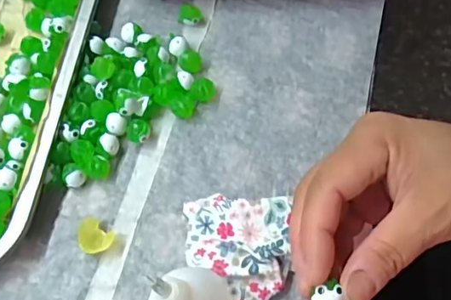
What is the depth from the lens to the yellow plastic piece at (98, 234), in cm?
32.1
